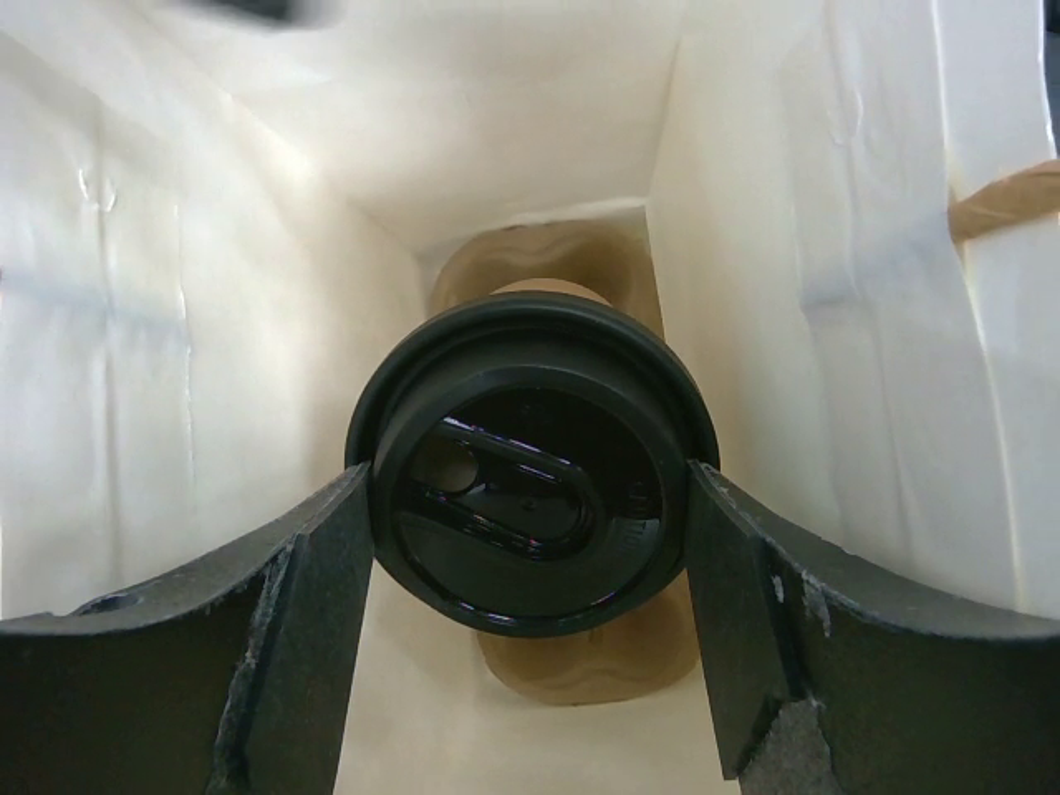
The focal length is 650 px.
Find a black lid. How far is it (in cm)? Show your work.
Position in the image: (532, 426)
Edge pixels: (372, 516), (705, 409)
Apparent size = √((705 - 372)² + (516 - 409)²) = 350 px
Real size ≈ 7.6 cm
Depth = focal length · real size / apparent size = 650 · 7.6 / 350 = 14.1 cm
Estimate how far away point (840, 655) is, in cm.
7.3
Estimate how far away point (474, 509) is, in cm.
14.4
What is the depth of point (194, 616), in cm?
7.0
